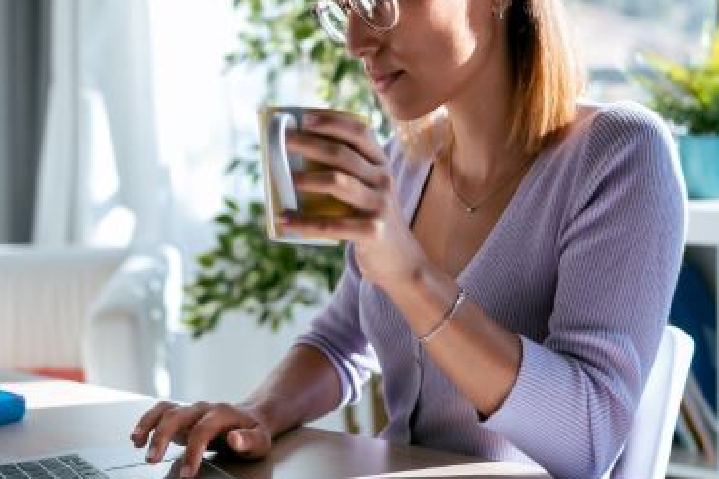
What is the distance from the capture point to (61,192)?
3.63 m

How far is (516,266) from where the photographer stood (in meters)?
1.47

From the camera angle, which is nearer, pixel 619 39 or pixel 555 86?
pixel 555 86

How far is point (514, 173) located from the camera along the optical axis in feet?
5.18

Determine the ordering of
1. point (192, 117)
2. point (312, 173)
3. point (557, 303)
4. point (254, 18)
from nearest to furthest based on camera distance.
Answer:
point (312, 173), point (557, 303), point (254, 18), point (192, 117)

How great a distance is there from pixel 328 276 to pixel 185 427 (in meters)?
1.53

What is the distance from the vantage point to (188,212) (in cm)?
340

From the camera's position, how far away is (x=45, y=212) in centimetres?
367

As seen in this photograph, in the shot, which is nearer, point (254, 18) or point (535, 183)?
point (535, 183)

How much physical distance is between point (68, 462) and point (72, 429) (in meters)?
0.16

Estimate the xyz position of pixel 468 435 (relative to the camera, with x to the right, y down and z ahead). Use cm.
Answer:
(12, 22, 148)

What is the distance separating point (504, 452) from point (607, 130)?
37cm

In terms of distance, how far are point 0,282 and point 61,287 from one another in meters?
0.13

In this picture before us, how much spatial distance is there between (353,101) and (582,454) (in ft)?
5.43

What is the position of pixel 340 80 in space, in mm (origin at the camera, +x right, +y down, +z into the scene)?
(-39, -322, 2677)

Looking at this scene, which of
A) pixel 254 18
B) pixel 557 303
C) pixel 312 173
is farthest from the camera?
pixel 254 18

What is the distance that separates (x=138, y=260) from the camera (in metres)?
2.99

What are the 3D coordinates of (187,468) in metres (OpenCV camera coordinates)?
(-0.17, 0.22, 1.29)

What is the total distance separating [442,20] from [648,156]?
269mm

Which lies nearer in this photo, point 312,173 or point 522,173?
point 312,173

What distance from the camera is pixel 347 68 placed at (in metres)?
2.69

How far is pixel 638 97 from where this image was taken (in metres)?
2.96

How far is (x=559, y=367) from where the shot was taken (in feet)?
4.15
